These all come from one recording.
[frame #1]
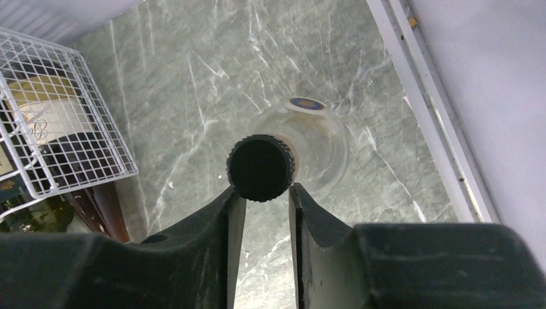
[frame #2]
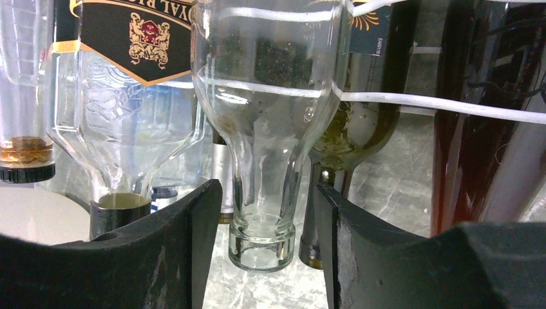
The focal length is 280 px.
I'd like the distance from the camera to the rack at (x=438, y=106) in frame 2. 10.4 centimetres
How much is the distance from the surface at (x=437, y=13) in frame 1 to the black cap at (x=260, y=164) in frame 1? 30.6 centimetres
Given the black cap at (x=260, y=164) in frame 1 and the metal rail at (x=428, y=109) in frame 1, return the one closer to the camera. The black cap
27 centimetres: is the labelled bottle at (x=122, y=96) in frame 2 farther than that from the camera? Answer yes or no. No
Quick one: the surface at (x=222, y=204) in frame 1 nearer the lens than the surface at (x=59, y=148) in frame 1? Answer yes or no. Yes
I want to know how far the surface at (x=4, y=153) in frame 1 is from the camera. 35.9 centimetres
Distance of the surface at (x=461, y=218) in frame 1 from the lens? 34.0 centimetres
